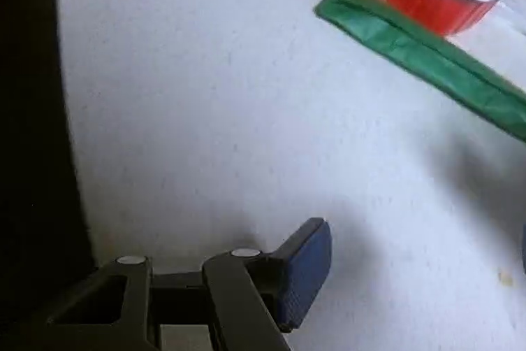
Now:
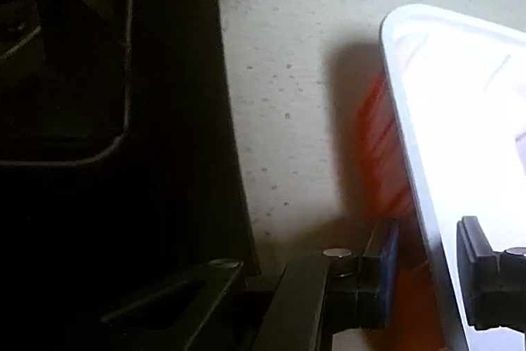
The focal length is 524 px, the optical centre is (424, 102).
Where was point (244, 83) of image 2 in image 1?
[74, 24]
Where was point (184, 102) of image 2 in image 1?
[27, 37]
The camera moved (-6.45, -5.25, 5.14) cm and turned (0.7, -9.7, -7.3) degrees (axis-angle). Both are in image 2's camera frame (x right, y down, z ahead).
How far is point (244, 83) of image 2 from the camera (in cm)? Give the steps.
Match in image 1: (74, 24)
Lens distortion: too large to triangulate
Depth ≈ 21.5 cm
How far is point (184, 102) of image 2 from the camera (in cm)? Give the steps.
Match in image 1: (27, 37)
Lens distortion: too large to triangulate
Depth ≈ 18.5 cm
